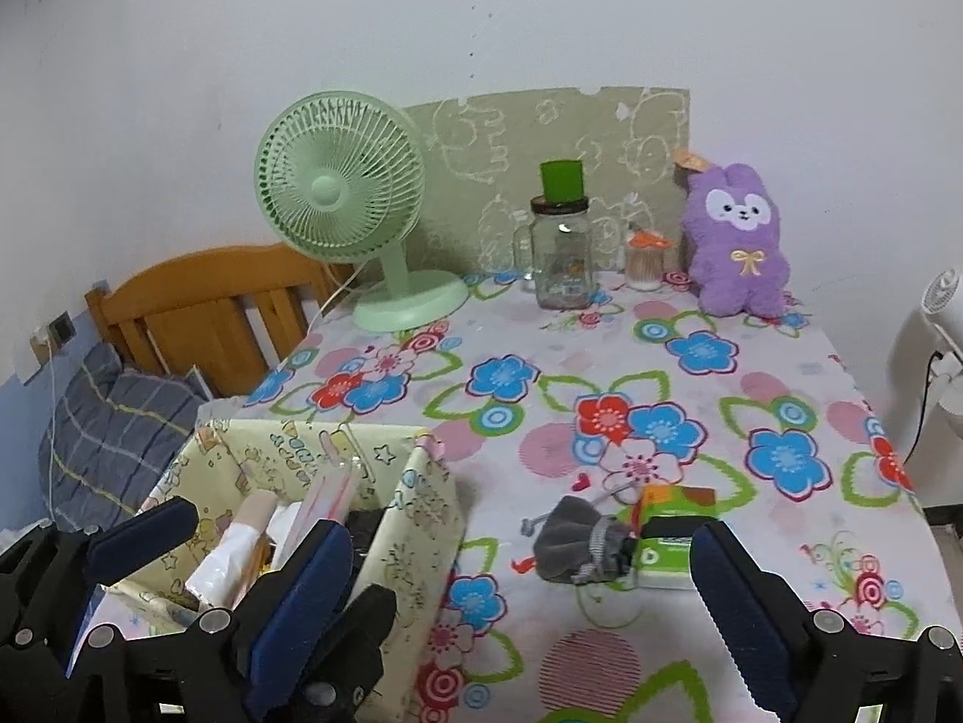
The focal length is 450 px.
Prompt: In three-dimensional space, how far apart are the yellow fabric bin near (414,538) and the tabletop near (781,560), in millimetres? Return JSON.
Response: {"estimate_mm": 239}

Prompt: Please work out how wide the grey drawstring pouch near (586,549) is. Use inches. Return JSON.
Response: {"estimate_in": 2.5}

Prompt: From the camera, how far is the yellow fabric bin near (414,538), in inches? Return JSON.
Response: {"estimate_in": 8.9}

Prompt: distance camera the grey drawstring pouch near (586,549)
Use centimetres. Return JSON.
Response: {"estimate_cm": 25.8}

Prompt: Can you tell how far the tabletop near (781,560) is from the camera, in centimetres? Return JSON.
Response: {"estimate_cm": 25.9}

